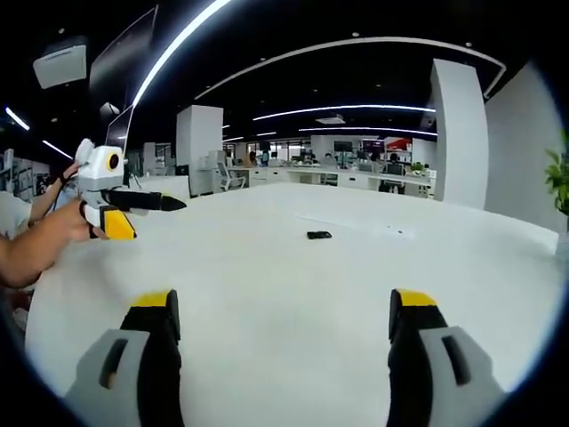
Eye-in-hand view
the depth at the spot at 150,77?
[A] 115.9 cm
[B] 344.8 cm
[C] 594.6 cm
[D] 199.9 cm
D
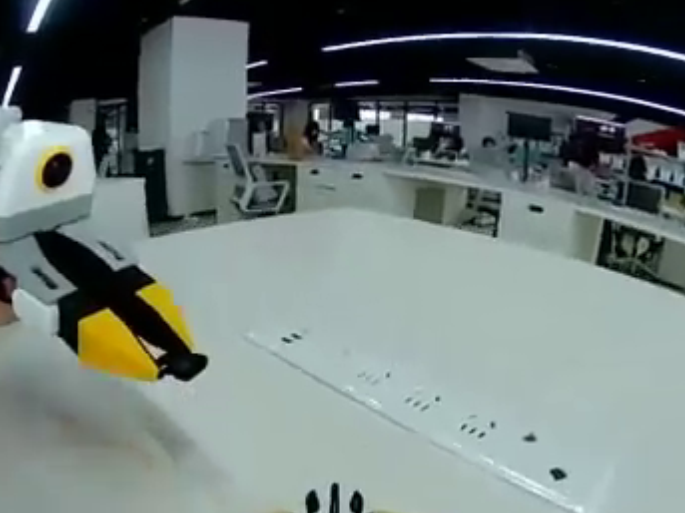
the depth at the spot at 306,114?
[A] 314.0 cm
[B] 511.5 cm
B
